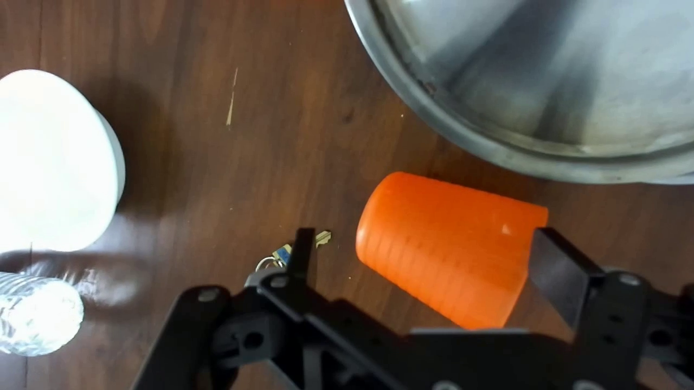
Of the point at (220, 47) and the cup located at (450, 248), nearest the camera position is the cup located at (450, 248).
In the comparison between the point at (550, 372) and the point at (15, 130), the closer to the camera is the point at (550, 372).
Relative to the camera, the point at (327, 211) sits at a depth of 28.1 cm.
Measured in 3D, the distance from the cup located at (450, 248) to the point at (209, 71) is 20.9 cm.
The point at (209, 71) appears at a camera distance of 28.4 cm.
